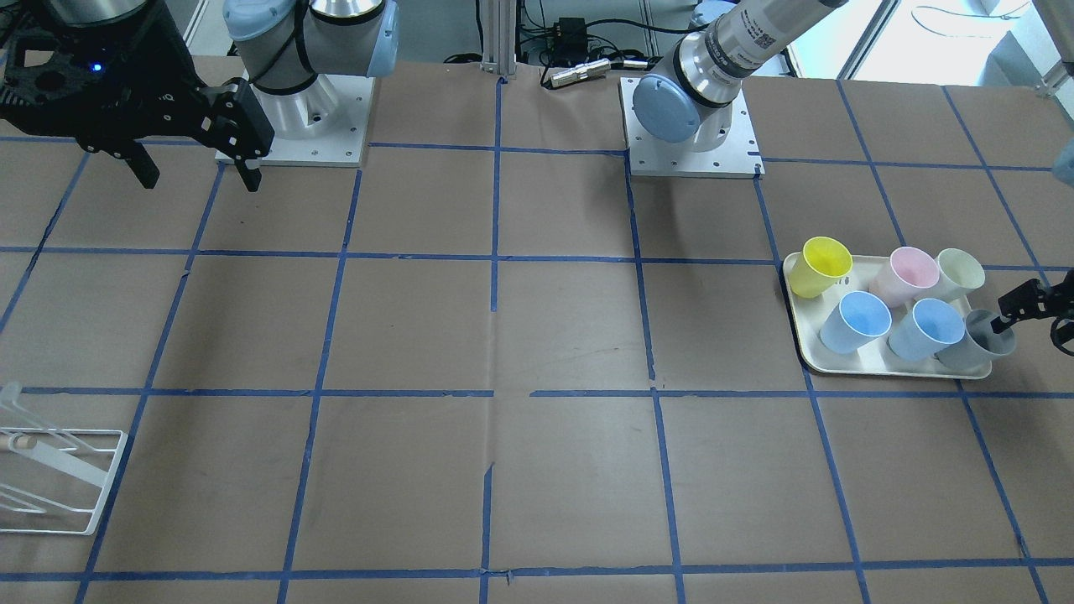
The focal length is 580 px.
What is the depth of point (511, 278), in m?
0.948
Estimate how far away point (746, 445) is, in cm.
83.2
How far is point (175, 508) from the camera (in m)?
0.753
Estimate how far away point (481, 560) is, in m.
0.741
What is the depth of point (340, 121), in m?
1.088
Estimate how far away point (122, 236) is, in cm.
95.4
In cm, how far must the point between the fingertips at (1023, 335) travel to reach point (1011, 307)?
9.4
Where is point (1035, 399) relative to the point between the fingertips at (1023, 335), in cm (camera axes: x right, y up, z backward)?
4.5, -10.0, -3.1
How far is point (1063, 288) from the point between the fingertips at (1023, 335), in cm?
11.7
